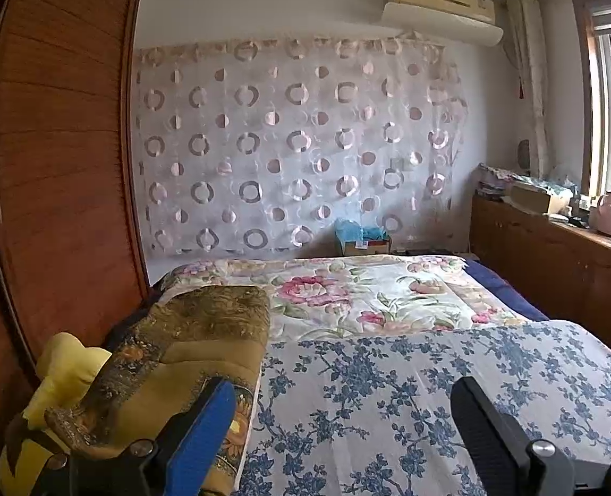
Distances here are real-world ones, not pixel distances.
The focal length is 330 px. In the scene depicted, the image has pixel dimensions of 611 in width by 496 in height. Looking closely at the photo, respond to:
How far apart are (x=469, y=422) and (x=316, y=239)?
2.135 m

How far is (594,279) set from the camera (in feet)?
3.723

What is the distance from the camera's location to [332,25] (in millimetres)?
1817

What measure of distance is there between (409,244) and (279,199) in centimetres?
95.4

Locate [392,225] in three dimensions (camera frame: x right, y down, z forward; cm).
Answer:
(59.7, -16.0, 222.6)

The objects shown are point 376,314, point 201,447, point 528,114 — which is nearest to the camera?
point 201,447

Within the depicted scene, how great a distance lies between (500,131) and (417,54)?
0.842 m

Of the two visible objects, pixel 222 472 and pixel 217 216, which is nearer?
pixel 222 472

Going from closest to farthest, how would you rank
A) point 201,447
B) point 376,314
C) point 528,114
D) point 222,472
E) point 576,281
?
point 201,447 < point 222,472 < point 376,314 < point 576,281 < point 528,114

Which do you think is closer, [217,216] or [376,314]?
[376,314]

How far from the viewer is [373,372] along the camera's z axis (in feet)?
1.229

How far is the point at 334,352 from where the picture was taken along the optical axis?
41.8cm

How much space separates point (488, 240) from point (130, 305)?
2.153 meters

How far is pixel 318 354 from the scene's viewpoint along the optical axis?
0.413 meters

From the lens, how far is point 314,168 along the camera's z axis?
2.094 m

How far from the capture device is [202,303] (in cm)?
43.5

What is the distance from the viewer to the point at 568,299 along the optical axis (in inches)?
51.53

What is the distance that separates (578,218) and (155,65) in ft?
9.177

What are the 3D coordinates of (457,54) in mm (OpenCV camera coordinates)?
(1013, -1433, 1881)

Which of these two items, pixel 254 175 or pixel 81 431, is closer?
pixel 81 431

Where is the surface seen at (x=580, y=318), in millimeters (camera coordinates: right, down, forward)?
(1387, 302, 1214)

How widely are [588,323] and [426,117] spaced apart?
161.9 cm

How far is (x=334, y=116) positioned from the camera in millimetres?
2003
